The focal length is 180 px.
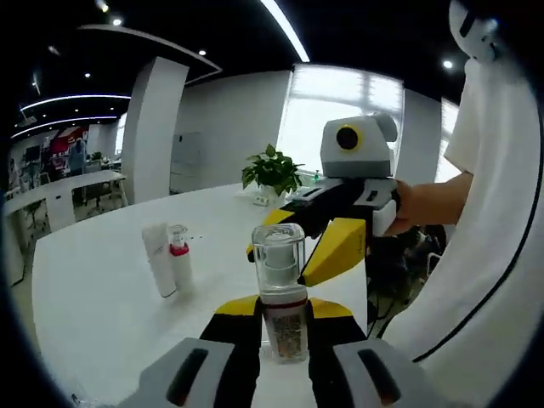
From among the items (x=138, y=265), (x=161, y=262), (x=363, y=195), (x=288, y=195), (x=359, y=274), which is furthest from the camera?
(x=288, y=195)

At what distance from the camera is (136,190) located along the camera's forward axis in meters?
1.927

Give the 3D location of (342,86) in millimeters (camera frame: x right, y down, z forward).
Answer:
(886, -1848, 1970)

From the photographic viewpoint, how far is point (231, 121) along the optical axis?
101.68 inches

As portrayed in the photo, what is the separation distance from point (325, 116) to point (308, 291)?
2410mm

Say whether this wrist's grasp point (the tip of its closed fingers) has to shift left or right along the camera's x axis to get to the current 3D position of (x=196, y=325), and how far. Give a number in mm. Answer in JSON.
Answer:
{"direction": "left", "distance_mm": 160}

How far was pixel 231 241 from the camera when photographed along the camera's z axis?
62.4cm

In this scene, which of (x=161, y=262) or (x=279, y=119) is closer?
(x=161, y=262)

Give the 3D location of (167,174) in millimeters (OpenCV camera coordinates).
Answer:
(-1778, -641, 2370)

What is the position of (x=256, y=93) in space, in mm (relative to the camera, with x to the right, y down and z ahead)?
(-378, -1923, 2357)

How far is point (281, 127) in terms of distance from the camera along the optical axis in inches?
93.94

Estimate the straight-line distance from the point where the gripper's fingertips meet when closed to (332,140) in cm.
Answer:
13.9

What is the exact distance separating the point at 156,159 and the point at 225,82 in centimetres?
178.9

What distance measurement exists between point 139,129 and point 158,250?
2.479m

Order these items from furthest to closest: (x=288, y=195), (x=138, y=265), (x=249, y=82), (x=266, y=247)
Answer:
(x=249, y=82) > (x=288, y=195) > (x=138, y=265) > (x=266, y=247)

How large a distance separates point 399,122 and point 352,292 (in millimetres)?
2524

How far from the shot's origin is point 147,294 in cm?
30.1

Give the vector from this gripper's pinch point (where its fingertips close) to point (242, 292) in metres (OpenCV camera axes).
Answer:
(-0.087, 0.135, 0.273)

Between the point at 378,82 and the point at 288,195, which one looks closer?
the point at 288,195

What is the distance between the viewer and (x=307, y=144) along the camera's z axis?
7.730ft

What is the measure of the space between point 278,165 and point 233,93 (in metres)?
2.406

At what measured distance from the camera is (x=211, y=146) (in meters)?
2.795

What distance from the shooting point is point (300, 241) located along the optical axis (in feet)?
0.309

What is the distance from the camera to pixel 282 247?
91mm

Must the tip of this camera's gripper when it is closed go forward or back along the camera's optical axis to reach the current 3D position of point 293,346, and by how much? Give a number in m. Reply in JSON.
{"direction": "back", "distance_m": 0.025}

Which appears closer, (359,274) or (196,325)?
(196,325)

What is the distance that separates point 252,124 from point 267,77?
860 millimetres
